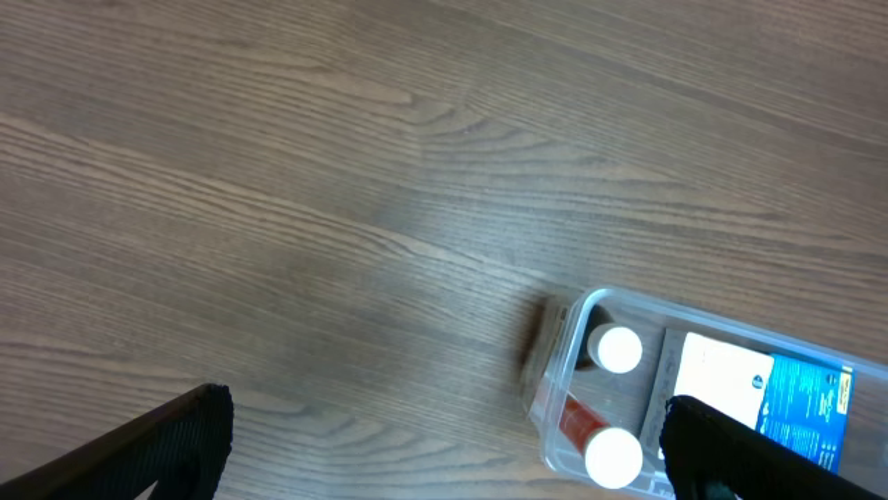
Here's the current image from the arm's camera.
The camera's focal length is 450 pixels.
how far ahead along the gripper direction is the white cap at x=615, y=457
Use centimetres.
11.2 cm
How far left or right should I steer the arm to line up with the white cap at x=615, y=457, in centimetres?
right 10.0 cm
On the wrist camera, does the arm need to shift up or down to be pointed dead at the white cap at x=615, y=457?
down
